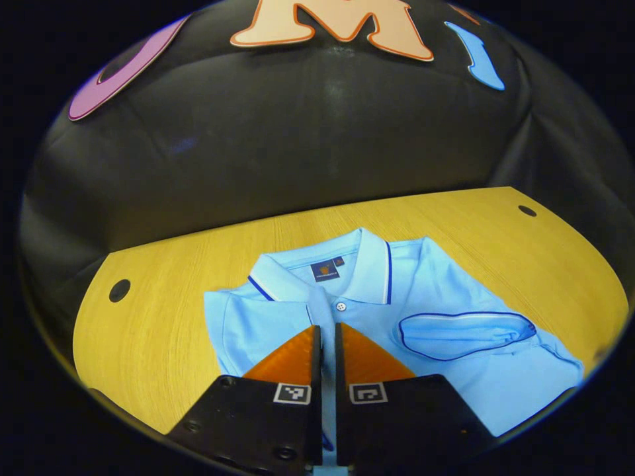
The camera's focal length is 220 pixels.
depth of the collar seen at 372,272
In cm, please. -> 21
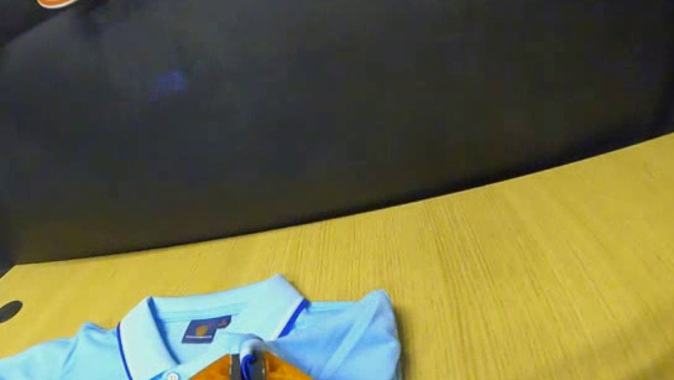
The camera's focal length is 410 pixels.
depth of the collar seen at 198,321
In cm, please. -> 31
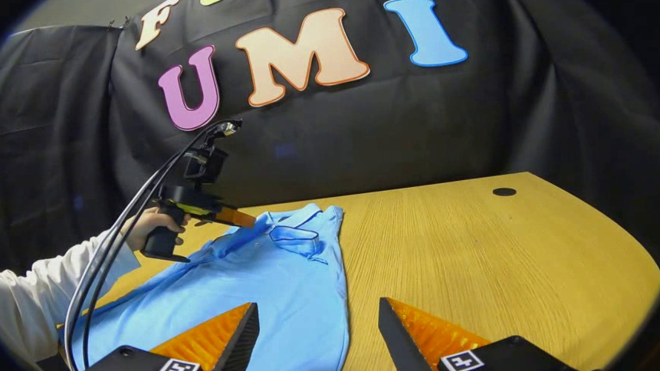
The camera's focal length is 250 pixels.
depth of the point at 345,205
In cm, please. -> 62
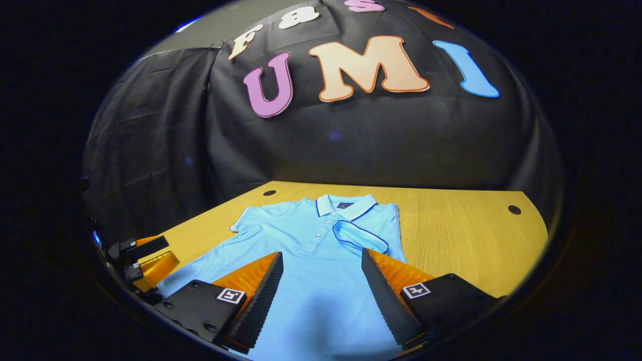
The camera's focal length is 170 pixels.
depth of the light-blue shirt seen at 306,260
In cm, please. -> 25
